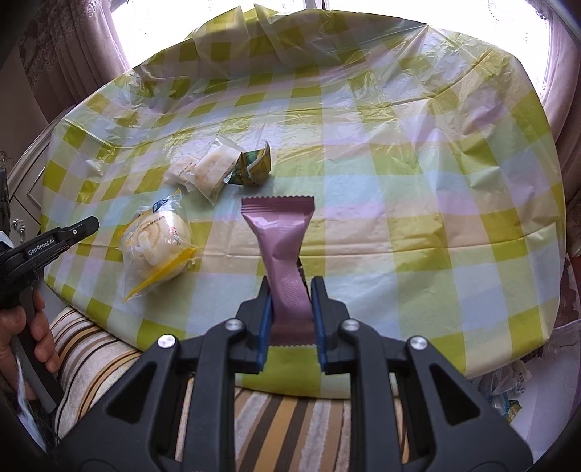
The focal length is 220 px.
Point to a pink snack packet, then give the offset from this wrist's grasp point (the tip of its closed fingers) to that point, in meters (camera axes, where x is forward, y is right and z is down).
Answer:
(282, 250), offset (-0.025, -0.006, -0.025)

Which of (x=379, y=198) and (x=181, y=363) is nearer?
(x=181, y=363)

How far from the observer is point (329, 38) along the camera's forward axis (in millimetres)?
372

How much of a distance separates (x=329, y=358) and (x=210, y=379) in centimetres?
4.0

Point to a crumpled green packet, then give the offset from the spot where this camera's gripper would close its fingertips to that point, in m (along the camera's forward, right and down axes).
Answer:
(254, 165), offset (0.076, -0.039, -0.094)

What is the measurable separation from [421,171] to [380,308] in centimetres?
15.8

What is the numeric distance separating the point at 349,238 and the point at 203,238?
138mm

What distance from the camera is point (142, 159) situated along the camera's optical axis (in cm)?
33.7

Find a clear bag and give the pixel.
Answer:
[156, 243]

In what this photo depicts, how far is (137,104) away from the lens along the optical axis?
418 mm

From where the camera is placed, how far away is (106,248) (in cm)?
22.6

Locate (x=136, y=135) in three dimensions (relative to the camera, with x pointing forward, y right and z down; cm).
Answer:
(40.2, -37.5, -21.7)

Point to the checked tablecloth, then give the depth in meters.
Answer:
(417, 174), 0.212 meters

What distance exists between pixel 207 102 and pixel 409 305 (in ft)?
1.74

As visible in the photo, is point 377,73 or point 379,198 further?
point 377,73

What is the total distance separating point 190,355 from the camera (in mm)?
63

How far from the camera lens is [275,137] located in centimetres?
28.7

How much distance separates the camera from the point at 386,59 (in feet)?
1.07

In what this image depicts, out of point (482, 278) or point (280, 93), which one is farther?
point (280, 93)

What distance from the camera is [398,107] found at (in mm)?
282

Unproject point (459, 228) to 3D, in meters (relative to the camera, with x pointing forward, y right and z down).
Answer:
(0.171, 0.159, 0.002)
